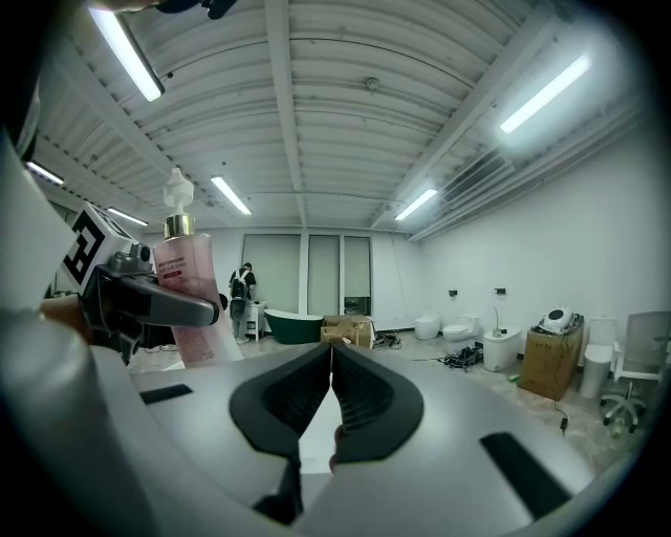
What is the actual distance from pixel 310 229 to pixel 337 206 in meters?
1.120

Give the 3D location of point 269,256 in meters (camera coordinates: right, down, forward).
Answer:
(-1.707, -0.223, 4.033)

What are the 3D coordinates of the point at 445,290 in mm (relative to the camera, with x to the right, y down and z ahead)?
(2673, 609, 3379)

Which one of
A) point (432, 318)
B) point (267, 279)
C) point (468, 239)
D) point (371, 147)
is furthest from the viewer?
point (267, 279)

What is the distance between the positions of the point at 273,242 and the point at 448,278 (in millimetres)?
4506

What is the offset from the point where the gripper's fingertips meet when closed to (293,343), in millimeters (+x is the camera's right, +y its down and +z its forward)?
(-869, 1610, 3001)

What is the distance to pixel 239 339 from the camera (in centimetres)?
293.6

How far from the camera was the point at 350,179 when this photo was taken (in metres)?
2.453

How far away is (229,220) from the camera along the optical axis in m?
3.595

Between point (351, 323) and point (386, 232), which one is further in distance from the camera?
point (386, 232)

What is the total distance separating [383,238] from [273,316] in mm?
3420

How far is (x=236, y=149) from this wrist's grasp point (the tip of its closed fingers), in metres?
2.551

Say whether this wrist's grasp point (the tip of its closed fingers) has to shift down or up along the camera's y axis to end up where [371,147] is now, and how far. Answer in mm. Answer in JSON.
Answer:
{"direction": "up", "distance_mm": 1565}

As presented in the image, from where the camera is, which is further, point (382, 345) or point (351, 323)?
point (382, 345)

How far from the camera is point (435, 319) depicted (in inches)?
126.35

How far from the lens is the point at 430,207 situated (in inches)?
124.43

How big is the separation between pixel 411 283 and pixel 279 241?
379.6 centimetres

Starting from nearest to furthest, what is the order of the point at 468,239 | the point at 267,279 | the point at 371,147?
the point at 371,147 < the point at 468,239 < the point at 267,279

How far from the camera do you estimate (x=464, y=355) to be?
1.880 metres

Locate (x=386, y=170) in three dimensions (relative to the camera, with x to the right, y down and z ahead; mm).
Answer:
(798, -1455, 2180)

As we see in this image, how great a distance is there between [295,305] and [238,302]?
4.589 ft

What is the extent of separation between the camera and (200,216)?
11.081 feet

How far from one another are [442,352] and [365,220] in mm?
3465

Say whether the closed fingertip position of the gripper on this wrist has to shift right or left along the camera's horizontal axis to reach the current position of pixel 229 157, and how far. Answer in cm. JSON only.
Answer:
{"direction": "left", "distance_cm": 148.1}

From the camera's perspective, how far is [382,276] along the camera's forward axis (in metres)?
4.159

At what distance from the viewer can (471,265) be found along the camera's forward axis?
264.1 cm

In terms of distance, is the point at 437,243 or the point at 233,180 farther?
the point at 437,243
